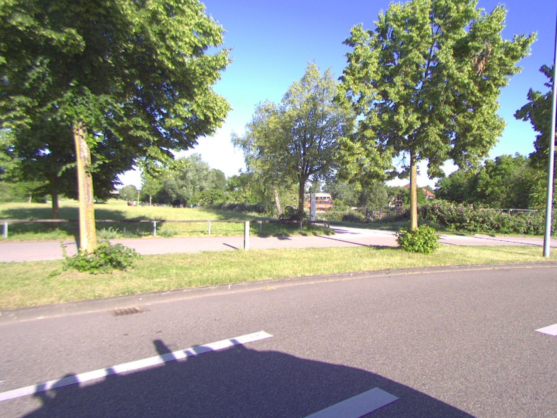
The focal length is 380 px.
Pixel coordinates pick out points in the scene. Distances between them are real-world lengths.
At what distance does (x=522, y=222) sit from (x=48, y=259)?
29.6 metres

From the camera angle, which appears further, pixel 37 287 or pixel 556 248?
pixel 556 248

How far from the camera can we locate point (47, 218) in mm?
13300

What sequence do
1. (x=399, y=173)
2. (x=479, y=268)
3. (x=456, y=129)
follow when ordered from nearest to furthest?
(x=479, y=268)
(x=456, y=129)
(x=399, y=173)

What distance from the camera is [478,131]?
11664mm

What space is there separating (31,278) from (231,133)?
35304mm

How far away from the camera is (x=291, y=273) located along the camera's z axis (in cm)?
817

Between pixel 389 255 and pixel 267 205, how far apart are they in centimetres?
3621

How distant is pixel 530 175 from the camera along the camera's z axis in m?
32.2

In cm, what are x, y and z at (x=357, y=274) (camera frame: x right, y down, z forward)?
(185, 147, 876)

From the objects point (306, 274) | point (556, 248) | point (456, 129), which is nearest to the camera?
point (306, 274)

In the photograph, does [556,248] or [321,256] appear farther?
[556,248]

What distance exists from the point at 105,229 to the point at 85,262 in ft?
26.0

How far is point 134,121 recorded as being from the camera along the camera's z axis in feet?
30.5

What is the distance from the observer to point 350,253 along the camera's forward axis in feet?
40.4

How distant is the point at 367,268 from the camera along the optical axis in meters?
9.14

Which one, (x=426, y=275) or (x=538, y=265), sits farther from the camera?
(x=538, y=265)

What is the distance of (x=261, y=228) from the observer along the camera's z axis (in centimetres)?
1753

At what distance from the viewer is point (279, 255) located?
37.3ft

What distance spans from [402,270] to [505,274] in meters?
2.56

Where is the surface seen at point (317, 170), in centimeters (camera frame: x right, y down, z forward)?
(225, -213, 2166)

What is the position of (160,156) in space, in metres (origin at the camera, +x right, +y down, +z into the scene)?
(-3.05, -1.32, 10.17)

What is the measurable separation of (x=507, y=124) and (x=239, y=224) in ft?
42.3
